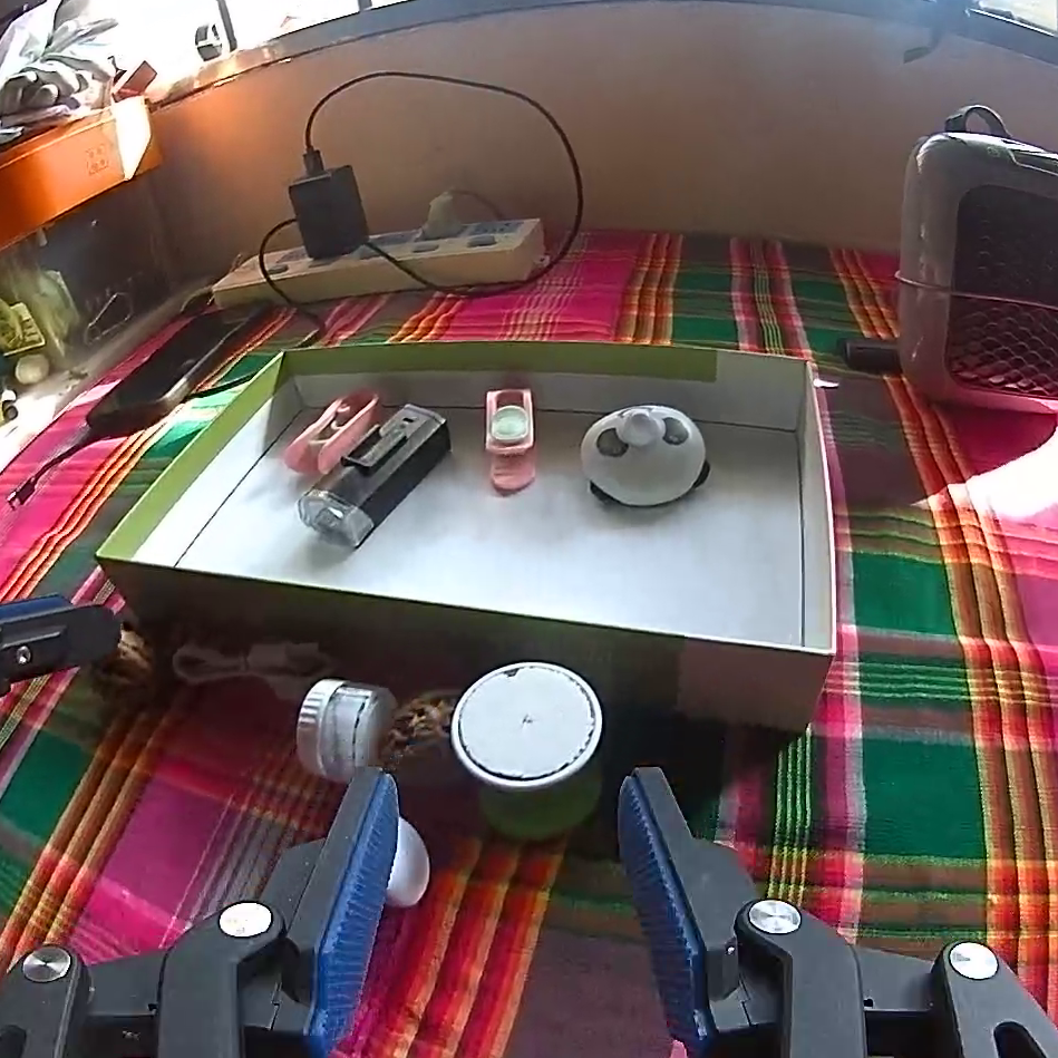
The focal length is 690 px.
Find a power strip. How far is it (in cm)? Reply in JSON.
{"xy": [496, 252], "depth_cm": 40.3}
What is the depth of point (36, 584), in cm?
27.7
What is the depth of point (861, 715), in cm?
17.3
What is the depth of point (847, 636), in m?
0.192
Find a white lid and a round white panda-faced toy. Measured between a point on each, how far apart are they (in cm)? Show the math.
White lid: at (527, 725), depth ≈ 15.2 cm
Round white panda-faced toy: at (639, 453), depth ≈ 23.6 cm
Difference across the image ≈ 9.3 cm
Depth difference = 23.6 - 15.2 = 8.4 cm
Distance = √(difference across the image² + depth difference²) = √(9.3² + 8.4²) = 12.5 cm
